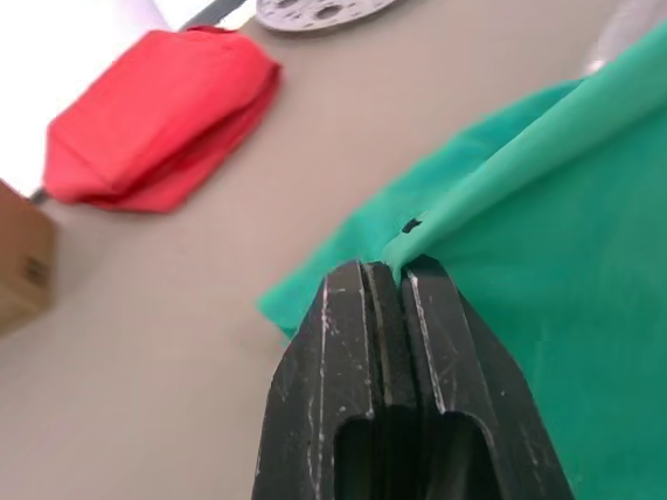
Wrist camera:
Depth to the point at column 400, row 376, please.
Approx. 6.2 centimeters
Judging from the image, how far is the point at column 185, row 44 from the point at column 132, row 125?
Approx. 11.5 centimeters
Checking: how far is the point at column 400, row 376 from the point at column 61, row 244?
Approx. 41.0 centimeters
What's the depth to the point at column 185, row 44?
Approx. 45.9 centimeters
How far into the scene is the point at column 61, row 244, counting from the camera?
Approx. 39.3 centimeters
